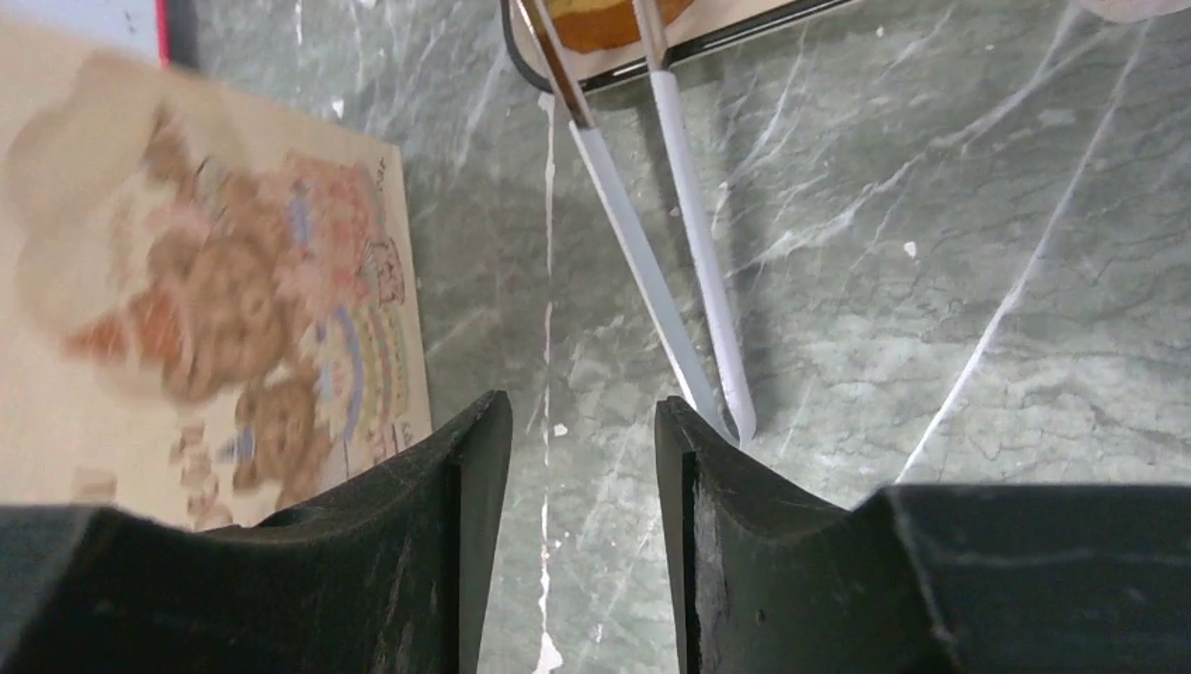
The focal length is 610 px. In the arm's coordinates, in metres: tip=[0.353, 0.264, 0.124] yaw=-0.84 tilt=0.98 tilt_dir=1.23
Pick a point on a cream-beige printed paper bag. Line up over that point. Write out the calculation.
Cream-beige printed paper bag: at (212, 368)
Spot straight below the gripper: (762, 367)
Gap right in the image: about -0.177 m
Gap up in the image: about 0.000 m
Image right, in the arm's axes = (cos(yaw), sin(yaw)) = (cos(-0.84), sin(-0.84)) = (0.667, -0.745)
Image up, in the arm's axes = (-sin(yaw), cos(yaw)) = (0.745, 0.667)
Move = gap right * image right + gap up * image up = -0.177 * (0.667, -0.745) + 0.000 * (0.745, 0.667) = (-0.118, 0.132) m
Goal = tip + move = (0.353, 0.264) + (-0.118, 0.132) = (0.235, 0.396) m
Distance to move = sqrt((-0.118)^2 + 0.132^2) = 0.177 m
Lined up already (within 0.02 m)? 0.177 >= 0.02, so no
